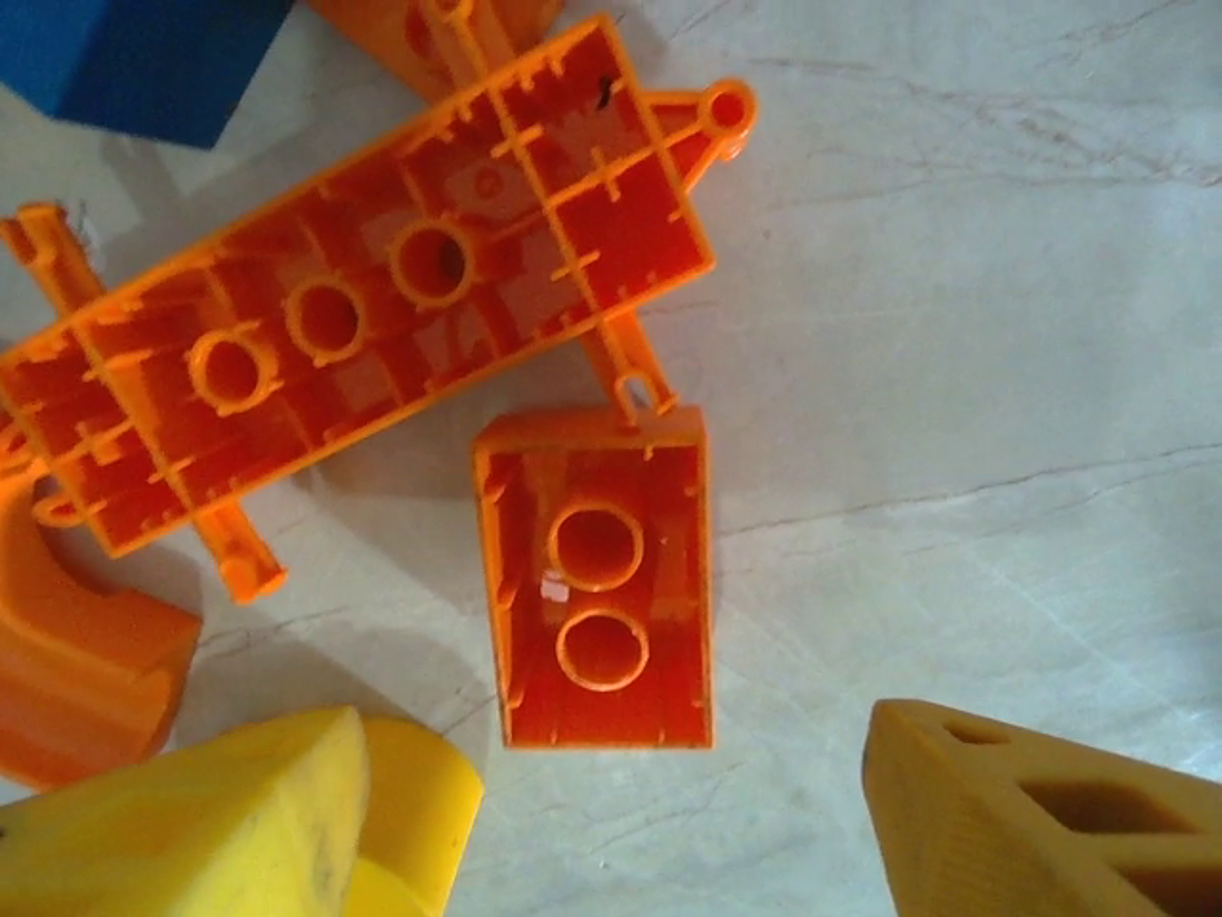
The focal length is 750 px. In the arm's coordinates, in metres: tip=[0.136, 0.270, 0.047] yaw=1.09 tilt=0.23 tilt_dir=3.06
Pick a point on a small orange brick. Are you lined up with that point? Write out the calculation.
Small orange brick: at (596, 602)
Spot straight below the gripper: (624, 667)
Gap right in the image ≈ -0.004 m
Gap up in the image ≈ 0.010 m
Image right, in the arm's axes = (cos(yaw), sin(yaw)) = (cos(1.09), sin(1.09)) = (0.462, 0.887)
Image up, in the arm's axes = (-sin(yaw), cos(yaw)) = (-0.887, 0.462)
Move = gap right · image right + gap up · image up = -0.004 · (0.462, 0.887) + 0.010 · (-0.887, 0.462) = (-0.011, 0.001) m
Target = tip + move = (0.136, 0.270) + (-0.011, 0.001) = (0.125, 0.271) m
Distance to move = √((-0.011)² + 0.001²) = 0.011 m
Lined up (within 0.02 m)? 0.011 < 0.02, so yes
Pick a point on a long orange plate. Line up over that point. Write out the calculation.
Long orange plate: at (365, 306)
Spot straight below the gripper: (624, 667)
Gap right in the image ≈ -0.032 m
Gap up in the image ≈ 0.053 m
Image right, in the arm's axes = (cos(yaw), sin(yaw)) = (cos(1.09), sin(1.09)) = (0.462, 0.887)
Image up, in the arm's axes = (-sin(yaw), cos(yaw)) = (-0.887, 0.462)
Move = gap right · image right + gap up · image up = -0.032 · (0.462, 0.887) + 0.053 · (-0.887, 0.462) = (-0.062, -0.004) m
Target = tip + move = (0.136, 0.270) + (-0.062, -0.004) = (0.074, 0.266) m
Distance to move = √((-0.062)² + (-0.004)²) = 0.062 m
Lined up before moving (within 0.02 m)? 0.062 ≥ 0.02, so no
